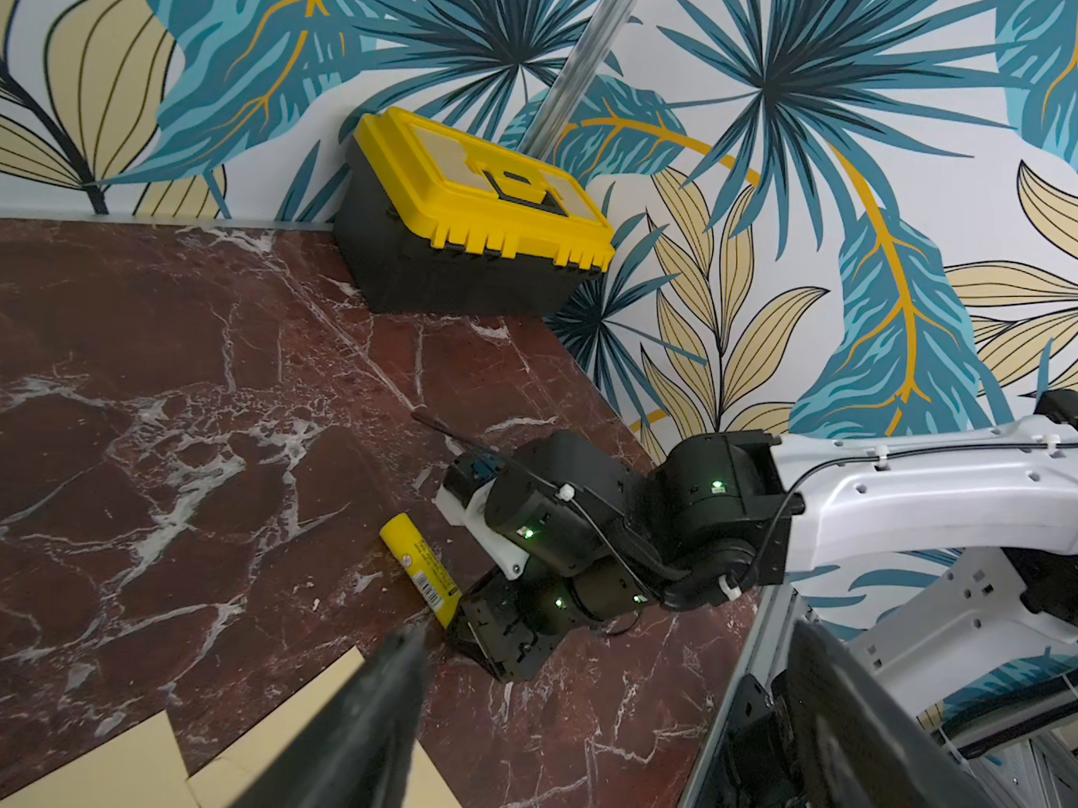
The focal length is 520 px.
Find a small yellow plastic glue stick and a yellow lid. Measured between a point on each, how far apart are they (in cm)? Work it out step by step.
Small yellow plastic glue stick: pixel (434, 583), depth ≈ 43.5 cm
Yellow lid: pixel (475, 196), depth ≈ 58.3 cm
Difference across the image ≈ 34.4 cm
Depth difference = 58.3 − 43.5 = 14.8 cm
Distance = √(difference across the image² + depth difference²) = √(34.4² + 14.8²) = 37.4 cm
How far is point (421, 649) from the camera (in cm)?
9.8
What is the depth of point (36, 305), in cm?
40.3
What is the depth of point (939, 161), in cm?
62.2
